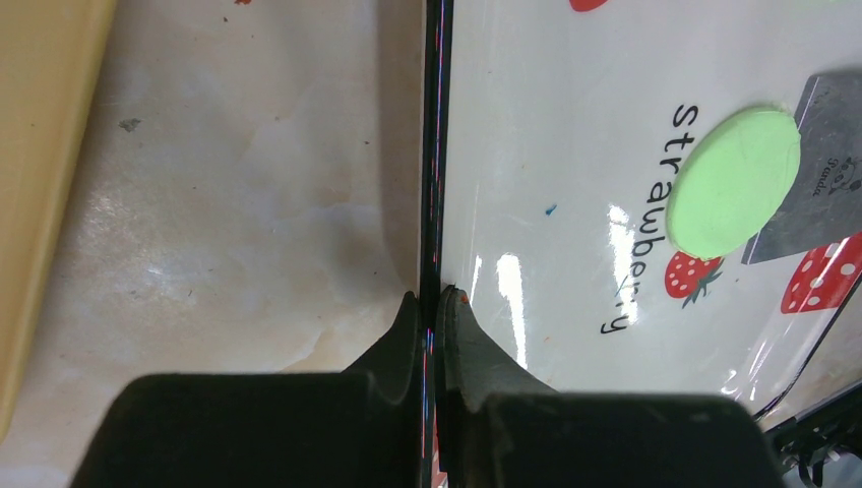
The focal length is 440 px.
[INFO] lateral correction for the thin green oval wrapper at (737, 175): right
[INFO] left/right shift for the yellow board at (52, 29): left 0.077 meters
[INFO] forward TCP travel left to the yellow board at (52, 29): 0.006 meters
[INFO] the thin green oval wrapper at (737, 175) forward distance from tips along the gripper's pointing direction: 0.055 meters
